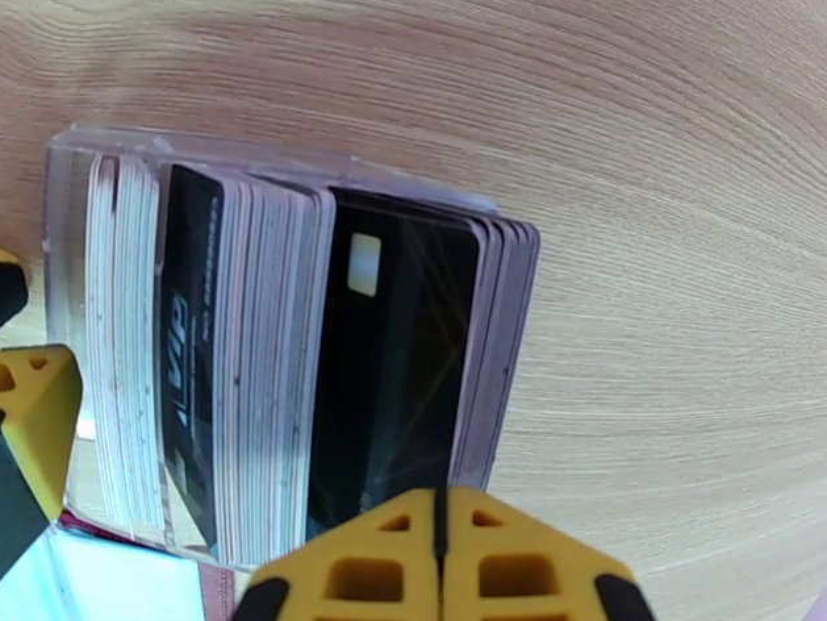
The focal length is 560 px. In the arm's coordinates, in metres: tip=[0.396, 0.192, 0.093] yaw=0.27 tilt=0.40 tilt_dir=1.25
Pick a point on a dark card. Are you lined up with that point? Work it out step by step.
Dark card: at (188, 278)
Going straight down, the gripper lands at: (380, 355)
Offset right in the picture ≈ -0.044 m
Offset up in the picture ≈ 0.040 m
Picture right, in the arm's axes = (cos(yaw), sin(yaw)) = (cos(0.27), sin(0.27)) = (0.964, 0.267)
Picture up, in the arm's axes = (-sin(yaw), cos(yaw)) = (-0.267, 0.964)
Move = offset right × picture right + offset up × picture up = -0.044 × (0.964, 0.267) + 0.040 × (-0.267, 0.964) = (-0.053, 0.027) m
Target = tip + move = (0.396, 0.192) + (-0.053, 0.027) = (0.343, 0.219) m
Length of the move = √((-0.053)² + 0.027²) = 0.059 m
Lined up (within 0.02 m)? 0.059 ≥ 0.02, so no
